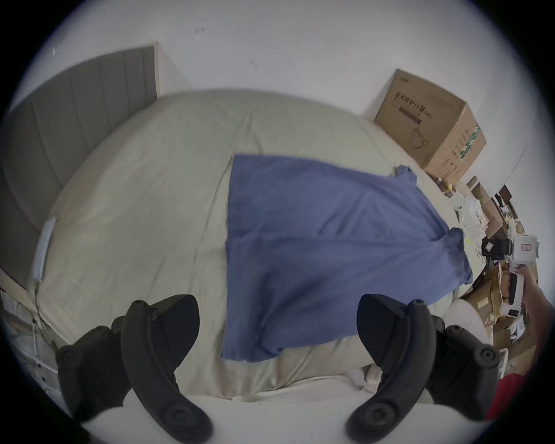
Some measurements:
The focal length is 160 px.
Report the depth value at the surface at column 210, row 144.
336 mm.
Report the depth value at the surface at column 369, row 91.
769 mm.
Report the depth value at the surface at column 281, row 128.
442 mm.
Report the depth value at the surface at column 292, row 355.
149 mm.
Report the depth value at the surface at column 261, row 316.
168 mm.
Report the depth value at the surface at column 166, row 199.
233 mm.
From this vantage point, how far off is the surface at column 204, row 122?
405 mm.
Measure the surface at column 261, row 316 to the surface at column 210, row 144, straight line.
363 mm.
